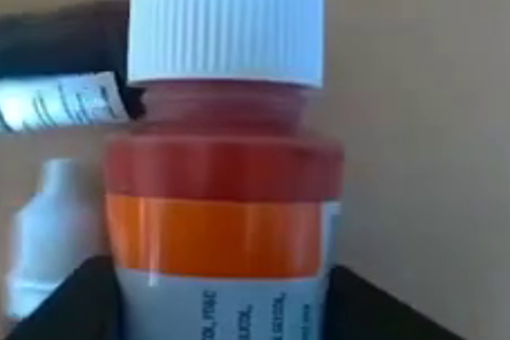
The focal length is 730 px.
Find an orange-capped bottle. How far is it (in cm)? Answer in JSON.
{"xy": [222, 177], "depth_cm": 8.6}
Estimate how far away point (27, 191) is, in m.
0.13
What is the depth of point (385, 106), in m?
0.11
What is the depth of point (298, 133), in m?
0.09
